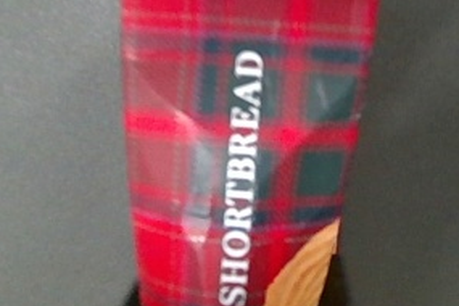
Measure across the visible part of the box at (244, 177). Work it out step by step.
Actual span ≈ 3.8 cm
Endpoints: (128, 177), (343, 177)
Span in pixels = 343 - 128 = 215 px
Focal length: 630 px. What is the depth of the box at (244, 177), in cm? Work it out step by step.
Distance from the camera = focal length × actual span / span in pixels = 630 × 3.8 / 215 = 11.1 cm
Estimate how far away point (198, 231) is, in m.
0.11
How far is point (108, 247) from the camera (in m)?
0.21
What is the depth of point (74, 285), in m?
0.21
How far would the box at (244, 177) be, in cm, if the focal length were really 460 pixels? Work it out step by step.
Distance from the camera = focal length × actual span / span in pixels = 460 × 3.8 / 215 = 8.1 cm
